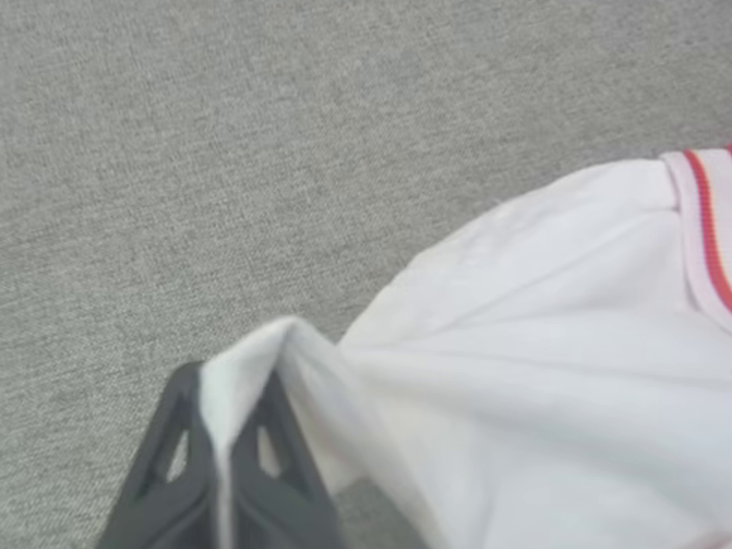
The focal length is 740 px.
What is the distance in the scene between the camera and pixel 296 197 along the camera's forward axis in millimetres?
197

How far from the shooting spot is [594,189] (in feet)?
0.57

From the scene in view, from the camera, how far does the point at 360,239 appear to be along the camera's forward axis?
0.630ft

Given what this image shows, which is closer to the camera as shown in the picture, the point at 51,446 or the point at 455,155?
the point at 51,446

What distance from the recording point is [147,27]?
0.757 feet

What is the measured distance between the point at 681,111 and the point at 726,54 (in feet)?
0.10

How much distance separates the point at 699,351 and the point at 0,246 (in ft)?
0.53

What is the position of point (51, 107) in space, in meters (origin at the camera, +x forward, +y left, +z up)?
(0.209, 0.092, 0.050)

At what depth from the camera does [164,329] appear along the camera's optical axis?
174 millimetres

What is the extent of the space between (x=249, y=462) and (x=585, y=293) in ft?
0.31

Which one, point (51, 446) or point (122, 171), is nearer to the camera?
point (51, 446)

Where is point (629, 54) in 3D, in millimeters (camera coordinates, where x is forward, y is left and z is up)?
(235, -77, 65)

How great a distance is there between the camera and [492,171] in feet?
0.68

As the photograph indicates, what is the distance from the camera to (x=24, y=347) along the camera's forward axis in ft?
0.55

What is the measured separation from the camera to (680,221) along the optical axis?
0.582 ft

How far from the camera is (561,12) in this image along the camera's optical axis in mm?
243

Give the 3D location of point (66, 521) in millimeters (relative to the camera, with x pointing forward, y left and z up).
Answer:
(149, 64, -53)

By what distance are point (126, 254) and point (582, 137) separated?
0.423 ft

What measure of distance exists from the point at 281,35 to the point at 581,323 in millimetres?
137

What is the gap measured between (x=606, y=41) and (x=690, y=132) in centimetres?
4.0
